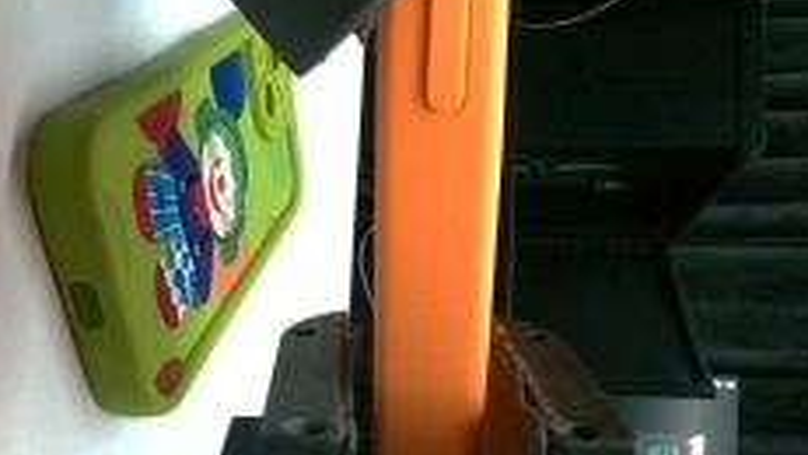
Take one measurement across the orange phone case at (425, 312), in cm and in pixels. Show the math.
Actual size ≈ 1.2 cm
Edge pixels: (375, 310), (490, 316)
Size in the image = √((490 − 375)² + (316 − 310)²) = 115 px
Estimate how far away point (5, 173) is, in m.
0.145
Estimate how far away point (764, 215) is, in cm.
205.1
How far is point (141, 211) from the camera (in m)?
0.175
